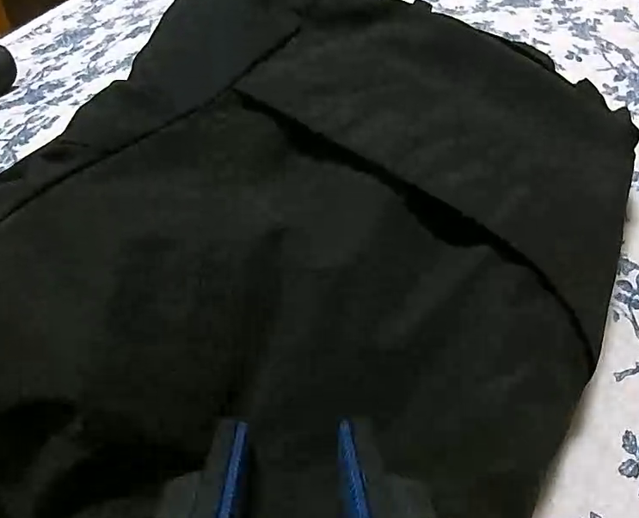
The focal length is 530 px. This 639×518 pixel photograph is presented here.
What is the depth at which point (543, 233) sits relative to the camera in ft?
0.604

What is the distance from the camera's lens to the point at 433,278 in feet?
0.547

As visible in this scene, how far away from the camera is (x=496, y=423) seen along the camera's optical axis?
14.2 centimetres

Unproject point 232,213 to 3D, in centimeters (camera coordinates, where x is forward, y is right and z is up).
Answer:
(17.1, -2.8, 1.5)

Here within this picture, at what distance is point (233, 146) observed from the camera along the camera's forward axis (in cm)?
19.3

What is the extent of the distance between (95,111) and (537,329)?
0.634ft

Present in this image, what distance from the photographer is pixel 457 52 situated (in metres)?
0.230

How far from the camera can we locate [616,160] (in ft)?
0.741

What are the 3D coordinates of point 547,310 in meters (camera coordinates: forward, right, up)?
(0.169, 0.077, -0.016)

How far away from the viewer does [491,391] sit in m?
0.147

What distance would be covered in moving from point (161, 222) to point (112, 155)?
46mm

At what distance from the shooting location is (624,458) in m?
0.152

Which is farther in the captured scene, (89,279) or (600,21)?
(600,21)

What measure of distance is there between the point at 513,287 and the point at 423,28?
0.141 meters

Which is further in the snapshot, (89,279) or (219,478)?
(89,279)

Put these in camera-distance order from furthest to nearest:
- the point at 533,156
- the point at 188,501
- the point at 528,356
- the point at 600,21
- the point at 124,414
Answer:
the point at 600,21
the point at 533,156
the point at 528,356
the point at 124,414
the point at 188,501

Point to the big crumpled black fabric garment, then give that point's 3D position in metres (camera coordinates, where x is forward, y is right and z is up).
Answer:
[295, 231], at (0.170, -0.008, 0.009)

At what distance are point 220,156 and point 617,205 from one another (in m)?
0.165
